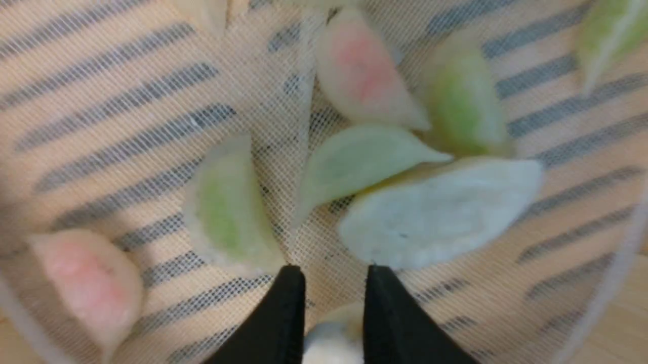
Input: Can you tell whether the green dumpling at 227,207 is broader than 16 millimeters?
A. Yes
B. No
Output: A
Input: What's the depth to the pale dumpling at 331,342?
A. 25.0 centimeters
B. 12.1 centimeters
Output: B
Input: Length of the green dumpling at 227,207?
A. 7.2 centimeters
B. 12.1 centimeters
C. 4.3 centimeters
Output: C
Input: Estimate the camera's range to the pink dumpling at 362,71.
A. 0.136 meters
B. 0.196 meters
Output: A
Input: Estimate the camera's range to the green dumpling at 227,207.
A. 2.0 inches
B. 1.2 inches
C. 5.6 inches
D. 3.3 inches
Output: C
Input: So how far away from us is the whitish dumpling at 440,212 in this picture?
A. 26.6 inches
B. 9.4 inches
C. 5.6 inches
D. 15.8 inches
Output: C
